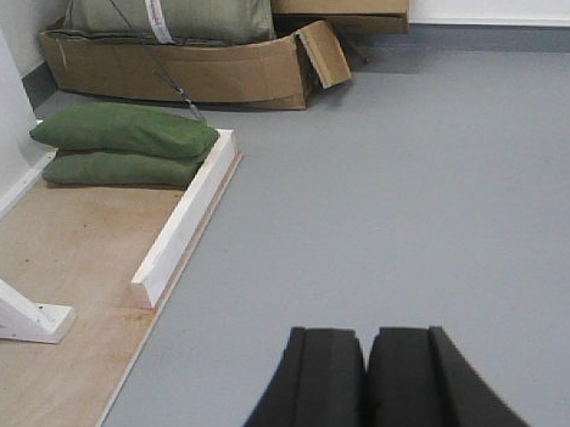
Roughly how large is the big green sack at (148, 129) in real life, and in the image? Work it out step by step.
True span ≈ 47.6 cm
Opposite edges: (40, 122), (217, 135)
Apparent span = √((217 − 40)² + (135 − 122)²) = 177 px
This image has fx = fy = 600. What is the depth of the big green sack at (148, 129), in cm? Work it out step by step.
Depth = focal length × true span / apparent span = 600 × 47.6 / 177 = 161.4 cm
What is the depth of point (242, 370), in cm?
121.2
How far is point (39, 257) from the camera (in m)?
1.478
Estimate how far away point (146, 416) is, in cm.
113.5
